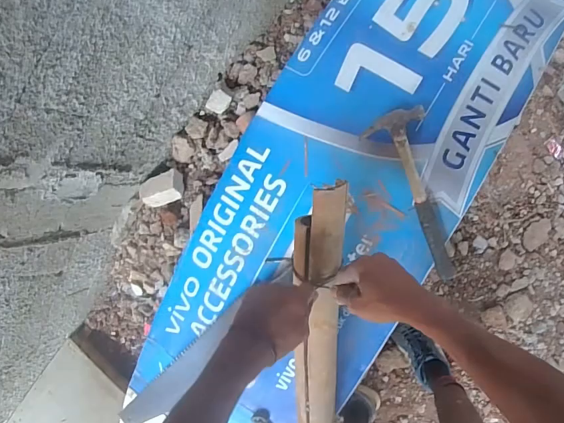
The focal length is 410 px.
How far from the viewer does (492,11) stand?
1.932 feet

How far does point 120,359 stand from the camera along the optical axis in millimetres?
1397

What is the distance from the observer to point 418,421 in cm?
106.6

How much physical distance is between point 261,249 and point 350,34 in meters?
0.40

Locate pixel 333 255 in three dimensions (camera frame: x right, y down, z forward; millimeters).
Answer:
(64, 55, 515)

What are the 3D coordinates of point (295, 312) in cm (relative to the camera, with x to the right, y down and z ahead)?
(1.1, 11.0, 44.1)

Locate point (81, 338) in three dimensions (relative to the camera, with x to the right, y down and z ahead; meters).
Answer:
(-0.786, 0.462, 1.368)

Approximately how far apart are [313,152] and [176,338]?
449 millimetres

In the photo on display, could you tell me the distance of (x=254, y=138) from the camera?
2.351ft

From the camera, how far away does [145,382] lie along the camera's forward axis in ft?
2.63

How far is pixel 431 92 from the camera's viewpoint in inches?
24.38

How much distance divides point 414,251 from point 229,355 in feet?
1.20

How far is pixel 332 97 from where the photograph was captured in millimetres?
670

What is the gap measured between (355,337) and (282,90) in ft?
1.47

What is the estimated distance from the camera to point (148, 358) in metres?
0.80

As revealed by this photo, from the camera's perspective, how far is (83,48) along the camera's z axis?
0.64 meters

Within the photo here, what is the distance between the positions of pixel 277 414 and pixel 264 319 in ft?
1.33
